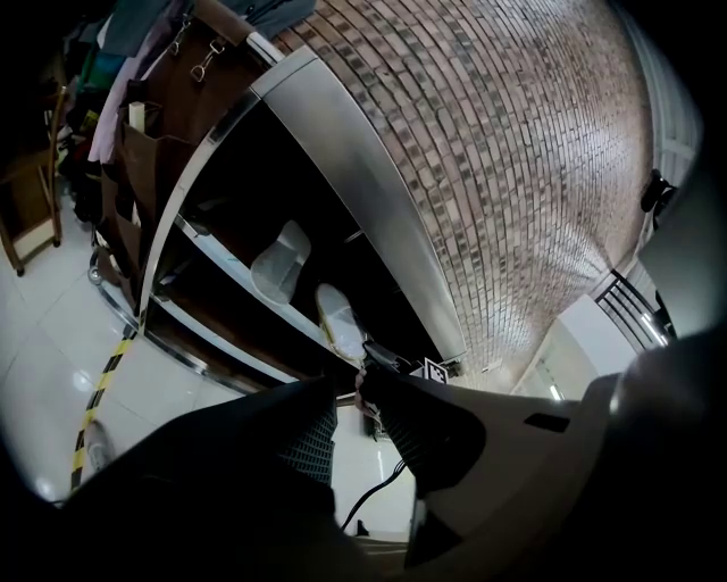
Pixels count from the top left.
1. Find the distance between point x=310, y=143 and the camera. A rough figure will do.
Approx. 6 in
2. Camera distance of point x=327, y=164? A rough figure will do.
Approx. 7 in
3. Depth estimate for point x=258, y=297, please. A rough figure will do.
Approx. 12 in
